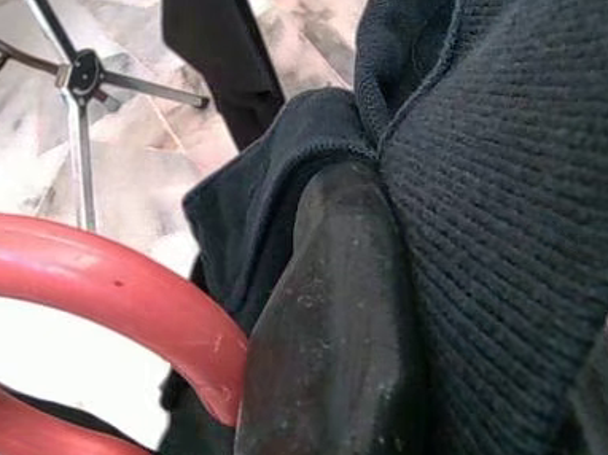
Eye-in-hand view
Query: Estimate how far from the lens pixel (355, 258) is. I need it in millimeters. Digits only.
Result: 63
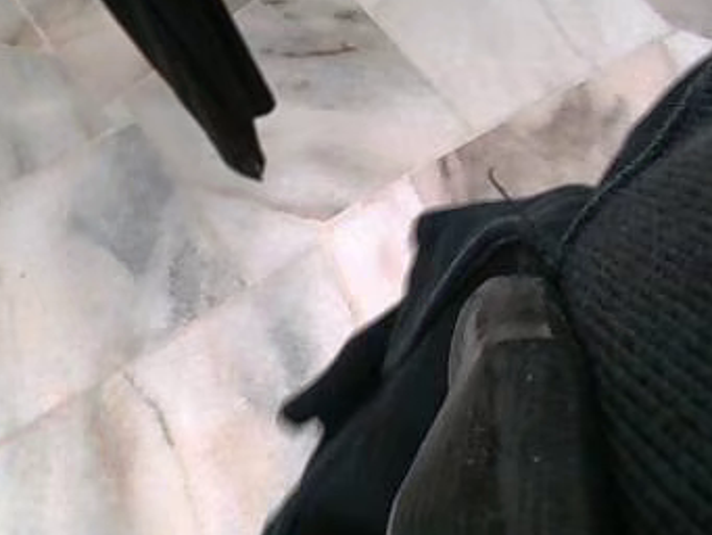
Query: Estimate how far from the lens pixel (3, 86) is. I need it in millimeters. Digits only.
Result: 984
